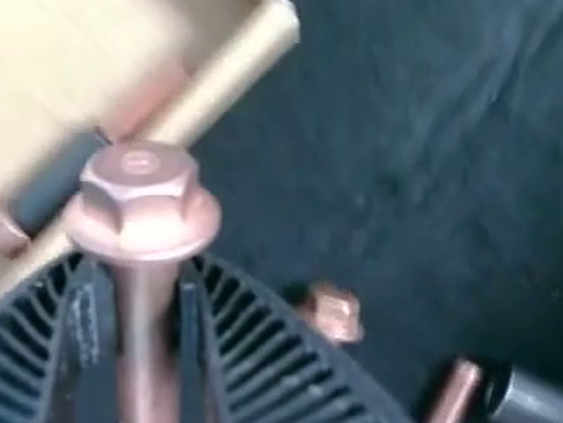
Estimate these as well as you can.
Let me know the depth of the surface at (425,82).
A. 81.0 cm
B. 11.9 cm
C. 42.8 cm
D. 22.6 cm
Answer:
D
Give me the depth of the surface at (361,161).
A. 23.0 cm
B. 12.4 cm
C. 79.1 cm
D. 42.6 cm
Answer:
A
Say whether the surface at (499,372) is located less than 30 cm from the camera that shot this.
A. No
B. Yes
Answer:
B
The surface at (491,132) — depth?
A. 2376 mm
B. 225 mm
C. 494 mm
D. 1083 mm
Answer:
B
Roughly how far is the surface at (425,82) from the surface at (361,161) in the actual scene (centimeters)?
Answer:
2.9 cm
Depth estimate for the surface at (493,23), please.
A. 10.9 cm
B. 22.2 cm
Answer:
B
